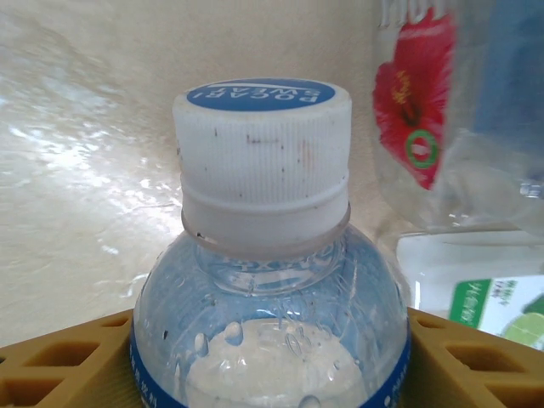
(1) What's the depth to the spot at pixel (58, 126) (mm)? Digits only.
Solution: 131
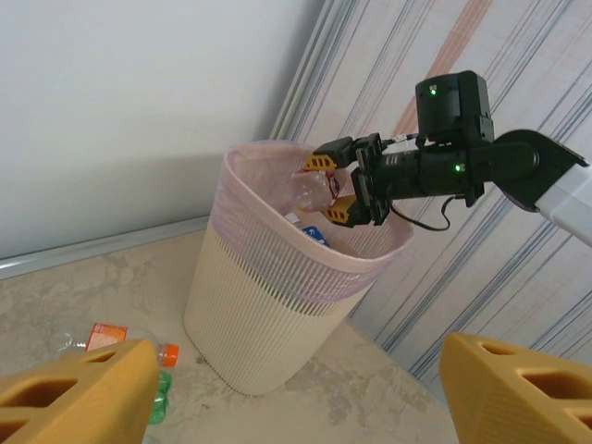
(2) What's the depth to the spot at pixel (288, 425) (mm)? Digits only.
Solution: 521
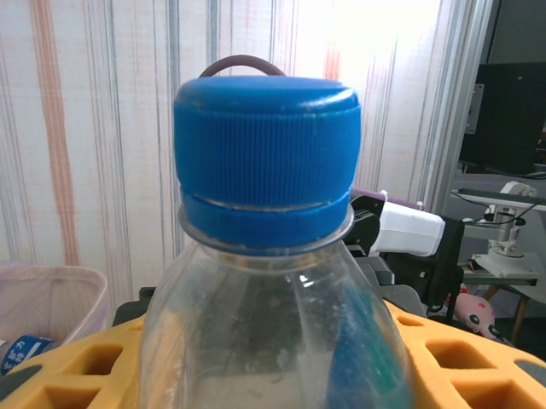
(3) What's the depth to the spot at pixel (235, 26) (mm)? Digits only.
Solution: 605
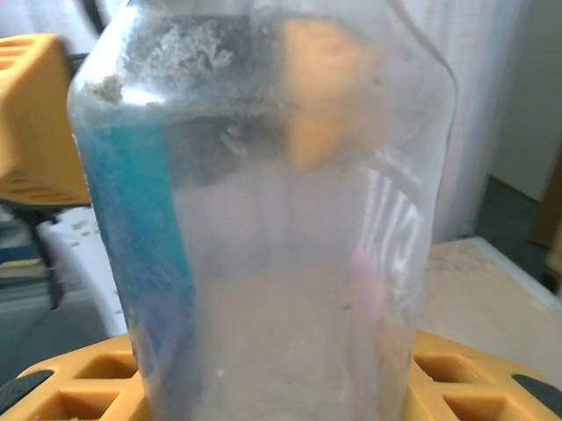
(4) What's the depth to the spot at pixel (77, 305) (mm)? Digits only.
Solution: 770
